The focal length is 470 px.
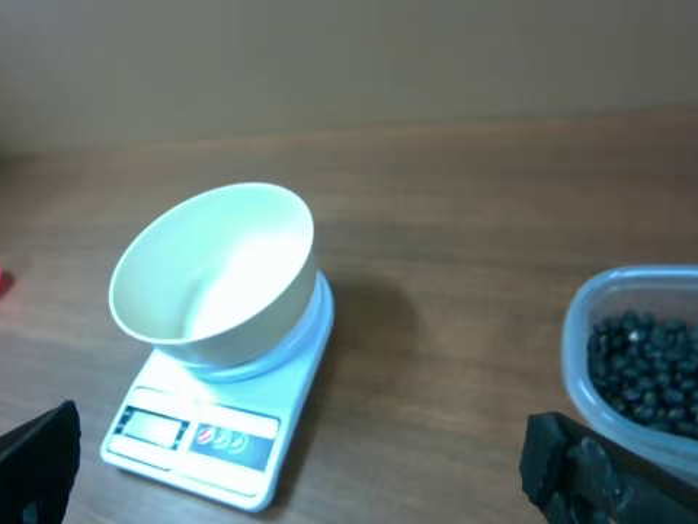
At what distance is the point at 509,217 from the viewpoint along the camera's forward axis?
457 millimetres

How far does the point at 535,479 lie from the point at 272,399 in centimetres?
27.4

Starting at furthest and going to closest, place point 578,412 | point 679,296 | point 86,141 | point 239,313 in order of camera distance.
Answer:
point 86,141, point 239,313, point 578,412, point 679,296

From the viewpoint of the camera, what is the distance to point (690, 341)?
286 mm

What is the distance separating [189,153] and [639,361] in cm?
62.7

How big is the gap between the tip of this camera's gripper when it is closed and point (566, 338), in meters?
0.232

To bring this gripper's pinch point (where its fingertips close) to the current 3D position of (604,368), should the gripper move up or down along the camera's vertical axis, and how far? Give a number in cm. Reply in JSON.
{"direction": "down", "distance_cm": 2.8}

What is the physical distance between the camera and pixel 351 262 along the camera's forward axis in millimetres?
464

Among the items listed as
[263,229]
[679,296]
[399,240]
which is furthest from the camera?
[399,240]

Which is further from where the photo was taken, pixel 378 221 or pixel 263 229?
pixel 378 221

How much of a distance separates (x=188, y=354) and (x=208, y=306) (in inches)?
3.70

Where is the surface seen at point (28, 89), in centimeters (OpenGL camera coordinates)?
(-54.8, 29.5, -75.5)

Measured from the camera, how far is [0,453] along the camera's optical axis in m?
0.067

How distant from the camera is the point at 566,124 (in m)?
0.535

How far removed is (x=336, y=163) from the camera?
0.588m

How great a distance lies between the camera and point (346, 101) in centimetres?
61.0

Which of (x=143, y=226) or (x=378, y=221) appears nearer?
(x=378, y=221)

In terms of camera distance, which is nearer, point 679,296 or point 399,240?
point 679,296

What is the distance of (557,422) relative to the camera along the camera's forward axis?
9.2 centimetres

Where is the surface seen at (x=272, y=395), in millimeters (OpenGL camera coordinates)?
(-58, -100, -350)

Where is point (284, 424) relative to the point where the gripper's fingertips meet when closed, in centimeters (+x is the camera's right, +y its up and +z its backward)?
(-3.8, -8.1, -24.0)

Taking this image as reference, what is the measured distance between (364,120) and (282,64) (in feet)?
0.414

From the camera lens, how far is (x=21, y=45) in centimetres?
69.0

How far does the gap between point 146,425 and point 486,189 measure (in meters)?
0.385

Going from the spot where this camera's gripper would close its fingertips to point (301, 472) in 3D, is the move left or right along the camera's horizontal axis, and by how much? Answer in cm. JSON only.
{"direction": "left", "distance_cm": 2.6}

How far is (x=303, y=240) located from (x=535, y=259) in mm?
201

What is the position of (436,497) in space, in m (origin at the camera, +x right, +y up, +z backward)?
(0.055, -0.149, -0.303)
